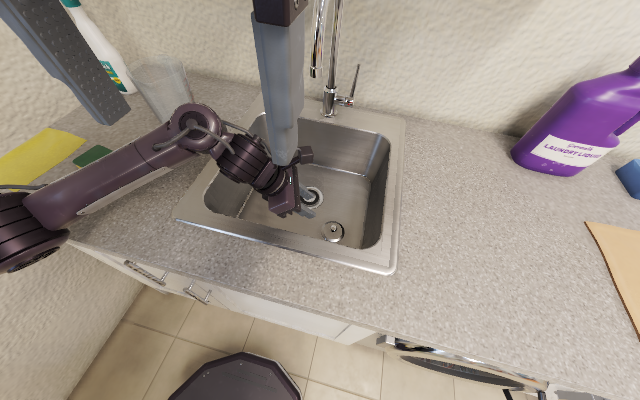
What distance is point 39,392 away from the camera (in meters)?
0.871

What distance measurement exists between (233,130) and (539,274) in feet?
2.530

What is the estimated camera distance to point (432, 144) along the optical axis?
0.667 metres

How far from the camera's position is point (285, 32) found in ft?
0.273

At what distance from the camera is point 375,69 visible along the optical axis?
0.659 m

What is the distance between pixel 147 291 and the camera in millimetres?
1240

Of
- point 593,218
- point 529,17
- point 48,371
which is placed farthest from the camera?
point 48,371

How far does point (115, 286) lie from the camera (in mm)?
1085

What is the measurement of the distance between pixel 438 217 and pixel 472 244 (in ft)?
0.273

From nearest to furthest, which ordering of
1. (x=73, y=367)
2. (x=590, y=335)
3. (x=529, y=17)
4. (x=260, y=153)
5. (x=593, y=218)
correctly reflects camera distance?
(x=260, y=153) → (x=590, y=335) → (x=529, y=17) → (x=593, y=218) → (x=73, y=367)

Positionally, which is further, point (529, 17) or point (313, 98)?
point (313, 98)

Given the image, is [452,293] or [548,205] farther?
[548,205]

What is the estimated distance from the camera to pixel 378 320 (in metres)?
0.395

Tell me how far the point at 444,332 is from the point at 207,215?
49.0cm

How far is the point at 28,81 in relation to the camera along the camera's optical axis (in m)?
0.654

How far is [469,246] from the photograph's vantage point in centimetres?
48.6

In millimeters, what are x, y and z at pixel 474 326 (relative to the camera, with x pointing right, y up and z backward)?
(262, -215, -398)

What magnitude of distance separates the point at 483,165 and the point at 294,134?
67.4 cm

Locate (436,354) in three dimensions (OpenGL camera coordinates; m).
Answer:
(0.312, -0.414, -0.629)

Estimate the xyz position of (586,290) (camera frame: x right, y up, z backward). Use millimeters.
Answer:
(507, -172, -446)

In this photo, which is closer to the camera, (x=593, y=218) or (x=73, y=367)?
(x=593, y=218)

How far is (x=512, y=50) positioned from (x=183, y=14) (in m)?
0.869

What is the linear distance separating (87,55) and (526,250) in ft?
2.262
